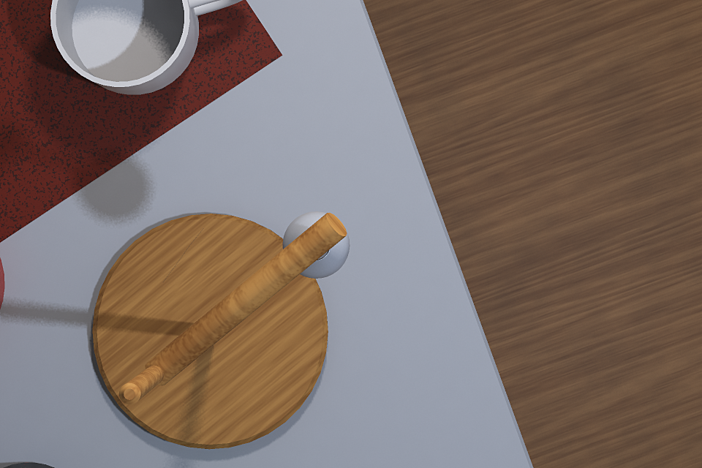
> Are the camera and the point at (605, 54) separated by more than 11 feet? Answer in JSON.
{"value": false}
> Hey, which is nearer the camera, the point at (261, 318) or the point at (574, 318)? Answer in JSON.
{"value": "point at (261, 318)"}
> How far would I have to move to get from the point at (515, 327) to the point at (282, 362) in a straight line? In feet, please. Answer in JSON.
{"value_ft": 2.2}
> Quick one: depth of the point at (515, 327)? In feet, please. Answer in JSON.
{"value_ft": 6.6}
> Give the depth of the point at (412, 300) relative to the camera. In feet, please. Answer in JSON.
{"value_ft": 4.6}
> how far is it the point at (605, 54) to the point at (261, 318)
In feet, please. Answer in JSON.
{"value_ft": 2.4}
